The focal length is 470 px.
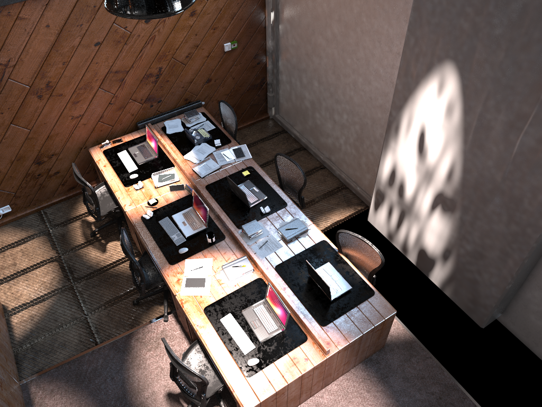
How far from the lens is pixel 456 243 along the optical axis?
16.1 ft

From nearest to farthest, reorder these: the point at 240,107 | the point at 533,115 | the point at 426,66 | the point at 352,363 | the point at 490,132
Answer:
the point at 533,115 < the point at 490,132 < the point at 426,66 < the point at 352,363 < the point at 240,107

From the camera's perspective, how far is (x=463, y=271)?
4992 mm

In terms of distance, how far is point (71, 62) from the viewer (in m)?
5.61

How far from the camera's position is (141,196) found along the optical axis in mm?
5703

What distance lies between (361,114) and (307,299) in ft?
8.35

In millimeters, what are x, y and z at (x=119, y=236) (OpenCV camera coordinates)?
(-1972, 432, 6125)

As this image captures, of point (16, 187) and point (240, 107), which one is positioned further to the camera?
point (240, 107)

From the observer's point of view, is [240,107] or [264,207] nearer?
[264,207]

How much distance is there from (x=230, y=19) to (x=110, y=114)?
6.82ft

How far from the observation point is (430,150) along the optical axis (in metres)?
4.67

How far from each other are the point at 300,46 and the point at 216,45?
1172 mm

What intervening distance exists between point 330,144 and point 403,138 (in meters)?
2.01

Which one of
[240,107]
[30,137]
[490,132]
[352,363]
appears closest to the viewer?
[490,132]

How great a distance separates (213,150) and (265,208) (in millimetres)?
1270

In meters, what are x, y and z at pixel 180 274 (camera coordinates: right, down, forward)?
(-0.95, 0.74, 4.92)

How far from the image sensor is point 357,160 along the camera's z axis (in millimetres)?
6436

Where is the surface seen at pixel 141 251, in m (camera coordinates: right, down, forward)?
(-1.65, 0.61, 5.96)

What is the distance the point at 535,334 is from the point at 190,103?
5.29m

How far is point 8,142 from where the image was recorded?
578 centimetres

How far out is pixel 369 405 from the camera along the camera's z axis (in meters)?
4.69

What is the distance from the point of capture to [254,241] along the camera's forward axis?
520 cm

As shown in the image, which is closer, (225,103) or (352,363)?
(352,363)
